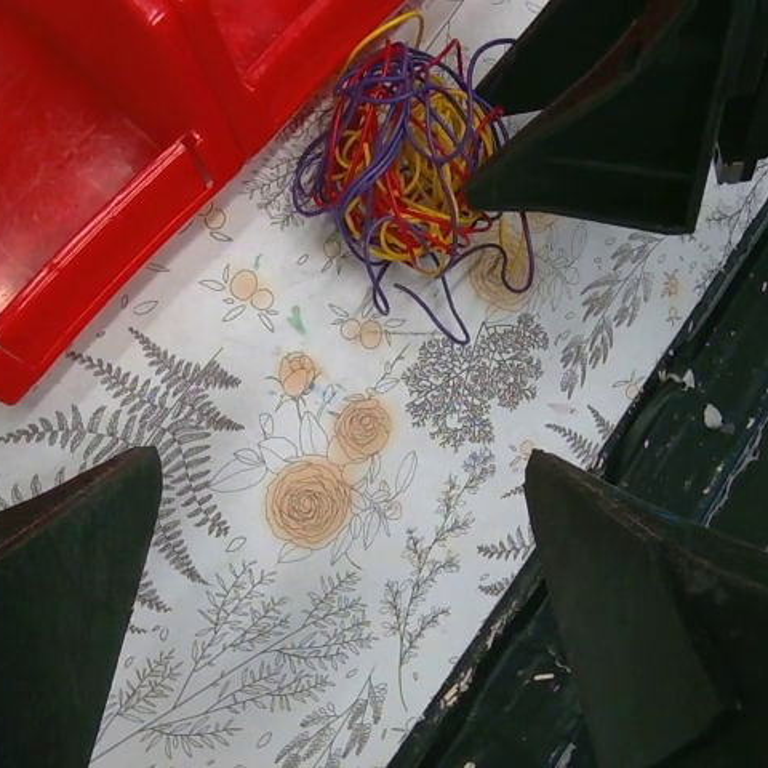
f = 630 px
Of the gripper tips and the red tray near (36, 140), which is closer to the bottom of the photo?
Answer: the gripper tips
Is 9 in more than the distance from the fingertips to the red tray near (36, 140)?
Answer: yes
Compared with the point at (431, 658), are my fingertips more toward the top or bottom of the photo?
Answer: top
